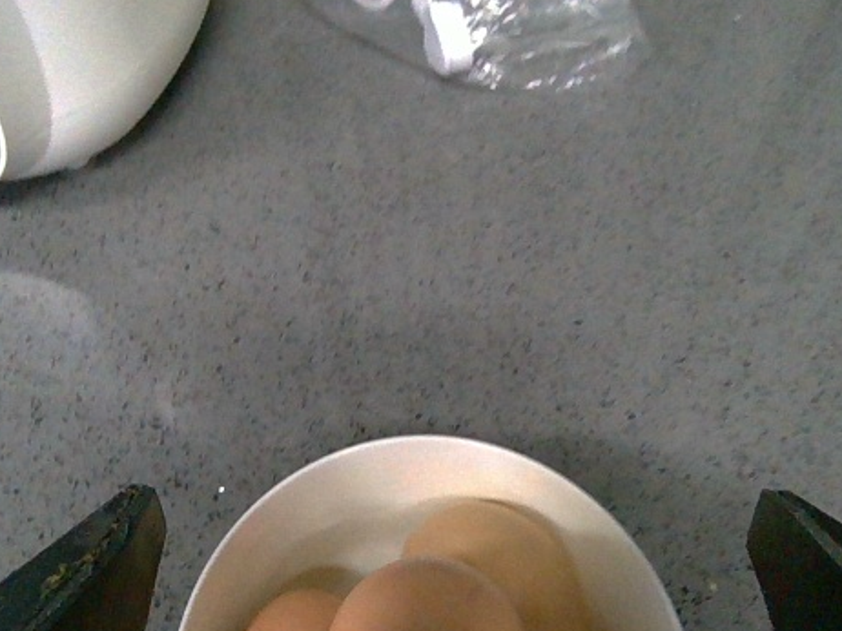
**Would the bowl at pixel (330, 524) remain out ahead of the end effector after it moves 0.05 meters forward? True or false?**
True

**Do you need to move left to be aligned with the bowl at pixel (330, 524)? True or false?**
True

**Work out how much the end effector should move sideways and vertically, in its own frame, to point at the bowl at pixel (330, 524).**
Left by 0.022 meters and down by 0.075 meters

